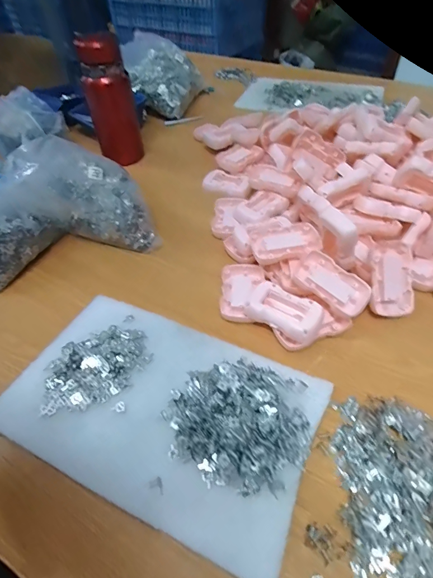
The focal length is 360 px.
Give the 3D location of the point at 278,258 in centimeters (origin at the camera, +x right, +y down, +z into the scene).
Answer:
(7.9, -3.9, 45.6)

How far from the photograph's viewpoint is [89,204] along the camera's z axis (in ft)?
1.813

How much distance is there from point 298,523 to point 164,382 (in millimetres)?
172

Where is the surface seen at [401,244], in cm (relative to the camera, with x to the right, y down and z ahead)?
(23.5, -5.6, 45.4)

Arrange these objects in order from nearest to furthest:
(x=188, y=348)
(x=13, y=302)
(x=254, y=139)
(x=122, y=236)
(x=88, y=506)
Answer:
(x=88, y=506) → (x=188, y=348) → (x=13, y=302) → (x=122, y=236) → (x=254, y=139)

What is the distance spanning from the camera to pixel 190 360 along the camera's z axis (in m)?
0.388

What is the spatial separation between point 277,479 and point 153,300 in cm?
28.1

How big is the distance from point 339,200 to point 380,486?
0.387 meters

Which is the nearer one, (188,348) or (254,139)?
(188,348)

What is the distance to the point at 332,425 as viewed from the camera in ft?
1.156

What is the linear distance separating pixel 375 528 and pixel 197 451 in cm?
15.5

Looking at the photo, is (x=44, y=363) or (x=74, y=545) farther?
(x=44, y=363)

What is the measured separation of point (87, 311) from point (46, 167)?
26.9 centimetres

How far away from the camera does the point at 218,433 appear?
31.6cm

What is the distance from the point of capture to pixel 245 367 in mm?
377

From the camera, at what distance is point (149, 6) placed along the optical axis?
2307mm

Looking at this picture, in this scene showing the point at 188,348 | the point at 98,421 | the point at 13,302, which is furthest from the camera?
the point at 13,302

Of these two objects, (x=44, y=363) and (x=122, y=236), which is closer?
(x=44, y=363)

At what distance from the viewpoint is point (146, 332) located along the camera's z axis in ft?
1.416

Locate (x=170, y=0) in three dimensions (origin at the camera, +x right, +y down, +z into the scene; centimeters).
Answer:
(-29.4, -183.8, 228.2)

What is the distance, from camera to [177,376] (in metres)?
0.373

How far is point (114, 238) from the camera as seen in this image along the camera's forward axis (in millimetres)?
536

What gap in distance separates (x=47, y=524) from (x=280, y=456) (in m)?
0.208
